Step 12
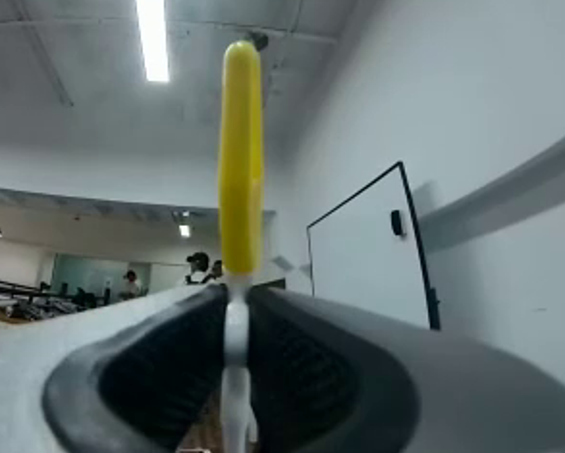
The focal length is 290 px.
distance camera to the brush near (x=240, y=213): 0.1 m
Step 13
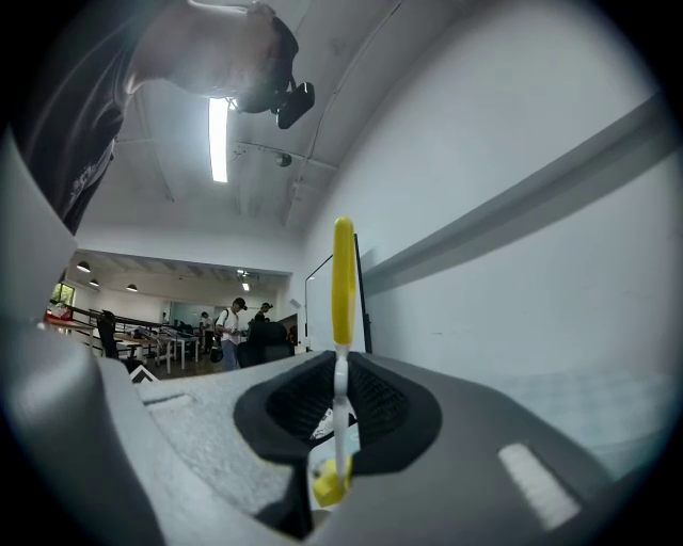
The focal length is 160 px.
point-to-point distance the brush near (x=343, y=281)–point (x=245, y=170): 3.0 m
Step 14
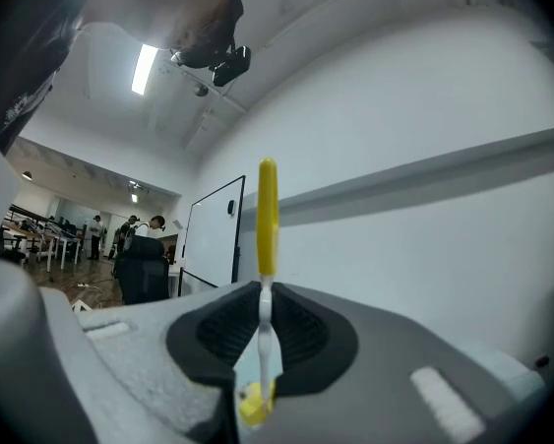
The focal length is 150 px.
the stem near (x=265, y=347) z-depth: 0.1 m
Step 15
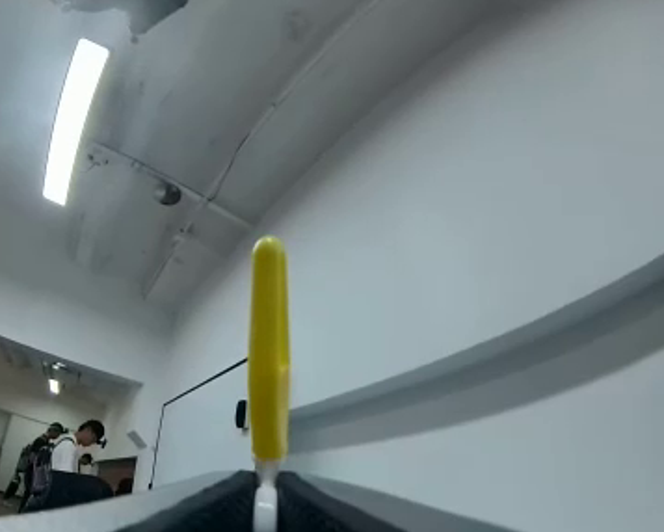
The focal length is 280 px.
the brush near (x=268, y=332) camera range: 0.1 m
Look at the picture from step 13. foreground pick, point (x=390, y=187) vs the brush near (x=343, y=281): the brush near (x=343, y=281)
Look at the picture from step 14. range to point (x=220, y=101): 1.7 m
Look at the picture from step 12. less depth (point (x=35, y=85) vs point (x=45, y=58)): point (x=45, y=58)
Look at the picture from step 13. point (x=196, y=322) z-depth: 4.5 m
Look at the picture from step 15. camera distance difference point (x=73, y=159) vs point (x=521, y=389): 0.6 m
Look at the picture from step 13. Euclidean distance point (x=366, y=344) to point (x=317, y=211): 2.4 m
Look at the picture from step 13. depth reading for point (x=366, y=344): 1.0 m
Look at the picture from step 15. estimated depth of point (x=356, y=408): 1.1 m
